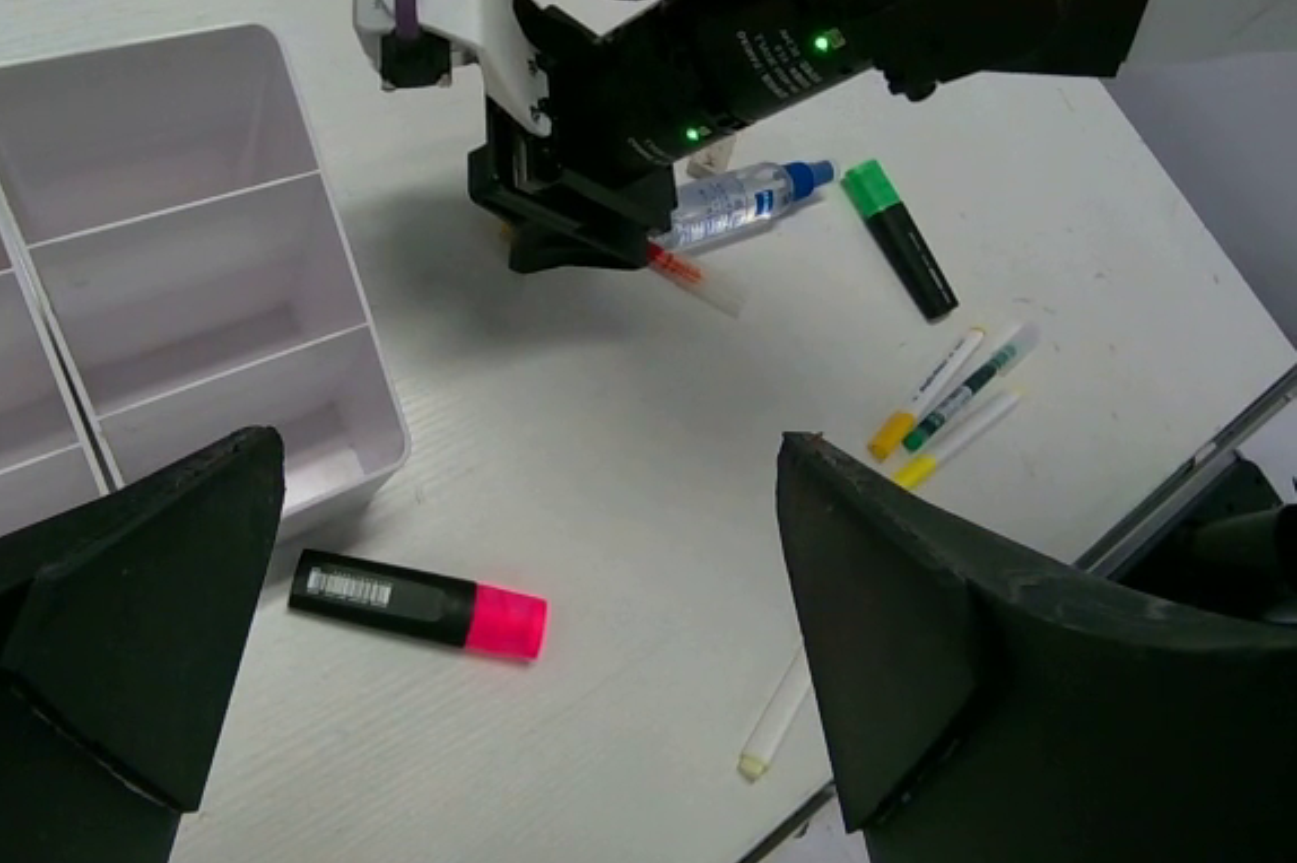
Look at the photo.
I want to know how far the pink-tipped black highlighter at (416,602) is from the camera. That's 35.8 centimetres.
How wide is the pink-tipped black highlighter at (416,602) where the fingers would close on it? 2.7 centimetres or so.
What's the span of the pink-tipped black highlighter at (416,602) along its longest direction? I'd say 10.6 centimetres.
